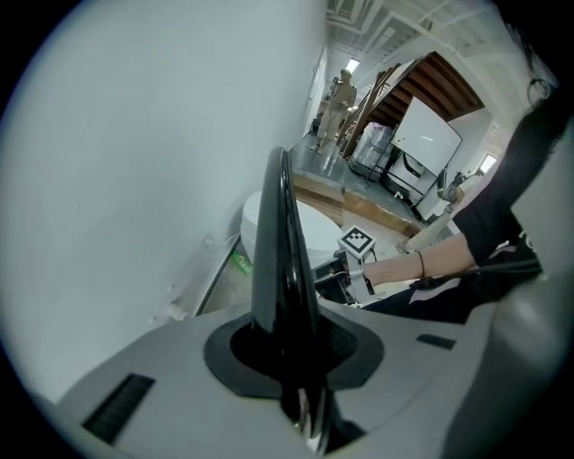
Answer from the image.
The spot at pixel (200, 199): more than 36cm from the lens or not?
Yes
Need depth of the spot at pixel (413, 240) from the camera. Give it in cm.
~164.2cm
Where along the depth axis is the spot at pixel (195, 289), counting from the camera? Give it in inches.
~24.2in
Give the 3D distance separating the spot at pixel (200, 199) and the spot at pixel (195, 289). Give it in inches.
~19.1in
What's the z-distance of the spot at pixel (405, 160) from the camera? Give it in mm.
~1933mm
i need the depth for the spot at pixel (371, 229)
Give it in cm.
~182.8cm
